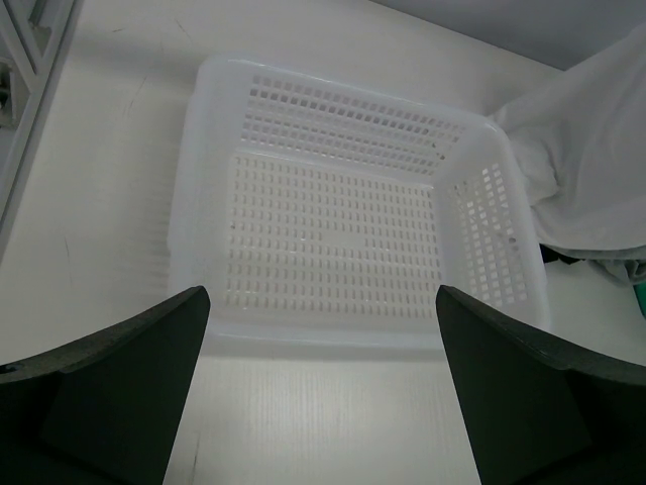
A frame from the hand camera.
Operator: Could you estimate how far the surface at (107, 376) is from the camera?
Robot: Approximately 8.3 cm.
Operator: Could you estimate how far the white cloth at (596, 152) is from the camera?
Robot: Approximately 49.8 cm.
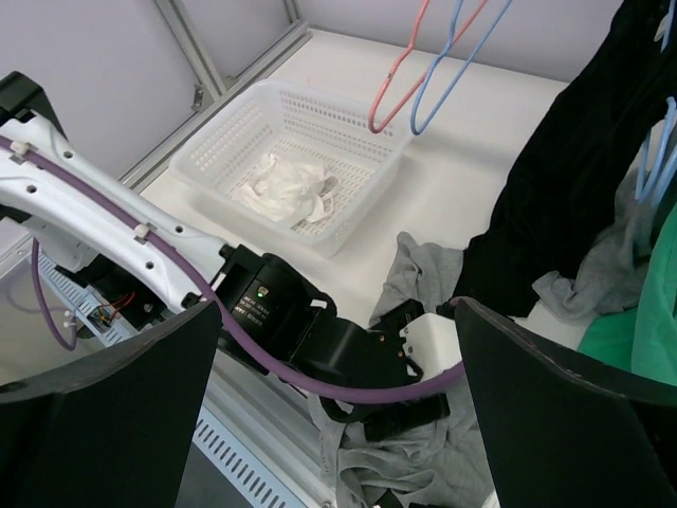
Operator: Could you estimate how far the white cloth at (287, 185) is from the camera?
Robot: Approximately 65.9 cm.
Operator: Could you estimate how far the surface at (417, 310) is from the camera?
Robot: Approximately 42.3 cm.
